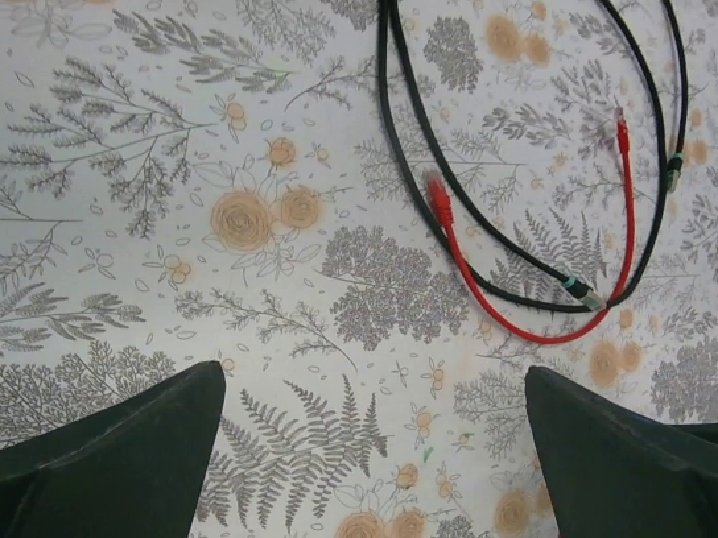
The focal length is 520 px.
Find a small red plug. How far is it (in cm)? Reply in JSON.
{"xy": [442, 206], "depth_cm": 39.8}
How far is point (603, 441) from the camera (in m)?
0.098
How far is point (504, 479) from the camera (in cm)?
43.8
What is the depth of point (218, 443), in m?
0.325
